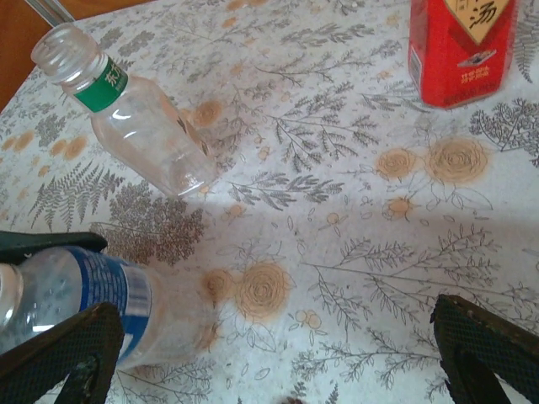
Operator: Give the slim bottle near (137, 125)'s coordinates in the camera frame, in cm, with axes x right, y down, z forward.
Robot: -10.1, -6.0, 24.8
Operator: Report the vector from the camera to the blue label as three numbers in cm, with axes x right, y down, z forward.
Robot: -8.3, 4.1, 17.5
